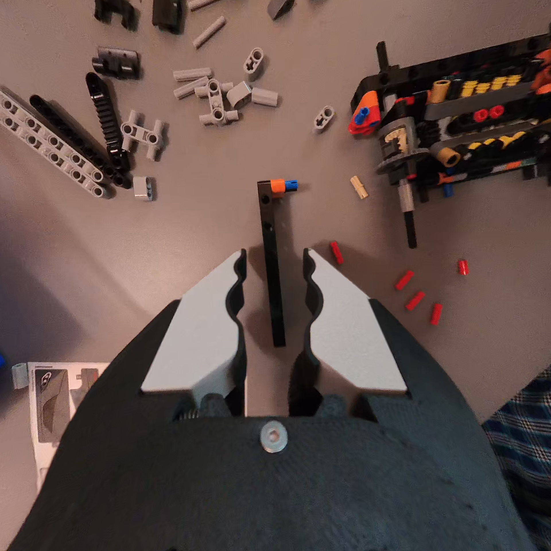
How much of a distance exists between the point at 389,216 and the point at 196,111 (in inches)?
5.78

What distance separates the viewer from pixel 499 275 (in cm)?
16.7

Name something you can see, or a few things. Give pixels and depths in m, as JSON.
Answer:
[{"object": "black beam", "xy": [269, 268], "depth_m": 0.146}, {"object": "sticker sheet", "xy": [50, 402], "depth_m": 0.174}]

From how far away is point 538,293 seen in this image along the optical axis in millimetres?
169

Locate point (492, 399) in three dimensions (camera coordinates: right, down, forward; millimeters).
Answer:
(168, 96, 180)

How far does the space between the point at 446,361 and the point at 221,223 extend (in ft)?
0.643

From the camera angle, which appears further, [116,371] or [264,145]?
[264,145]

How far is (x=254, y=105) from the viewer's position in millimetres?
150

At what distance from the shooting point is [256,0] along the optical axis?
0.466ft

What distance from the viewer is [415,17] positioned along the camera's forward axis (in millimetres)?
144

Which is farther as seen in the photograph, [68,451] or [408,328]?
[408,328]

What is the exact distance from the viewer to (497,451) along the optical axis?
0.687 feet

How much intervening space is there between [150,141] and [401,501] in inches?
7.62

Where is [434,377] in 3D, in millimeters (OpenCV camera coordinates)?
(45, 28, 65)

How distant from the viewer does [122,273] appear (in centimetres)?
16.3

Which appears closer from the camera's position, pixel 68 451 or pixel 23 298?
pixel 68 451

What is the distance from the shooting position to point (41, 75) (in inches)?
5.72

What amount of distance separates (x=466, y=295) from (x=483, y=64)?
14.0 cm
